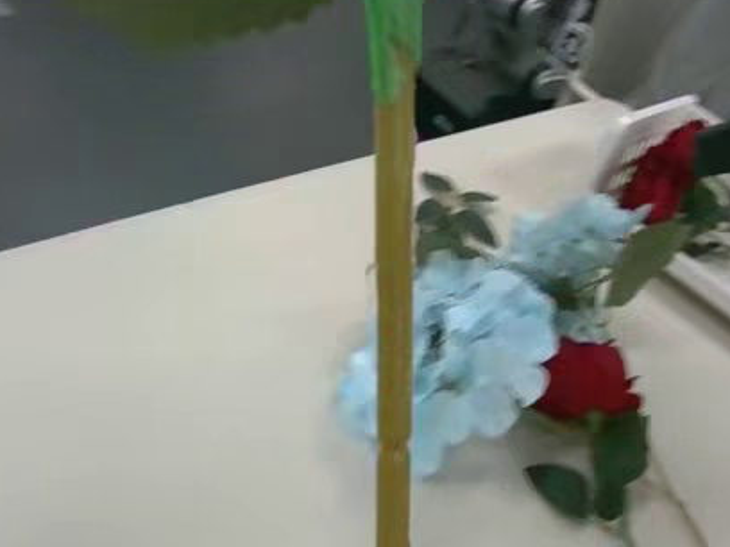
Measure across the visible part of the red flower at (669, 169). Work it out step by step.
Physical size ≈ 6.8 cm
Edges: (642, 155), (692, 182)
Size in the image = √((692 - 642)² + (182 - 155)²) = 57 px
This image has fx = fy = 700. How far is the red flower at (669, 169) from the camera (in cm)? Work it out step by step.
Depth = focal length · physical size / size in the image = 700 · 6.8 / 57 = 83.5 cm
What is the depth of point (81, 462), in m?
0.409
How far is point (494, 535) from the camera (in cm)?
46.9
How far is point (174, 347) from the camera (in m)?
0.493
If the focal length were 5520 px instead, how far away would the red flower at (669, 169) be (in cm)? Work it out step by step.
Depth = focal length · physical size / size in the image = 5520 · 6.8 / 57 = 658.5 cm
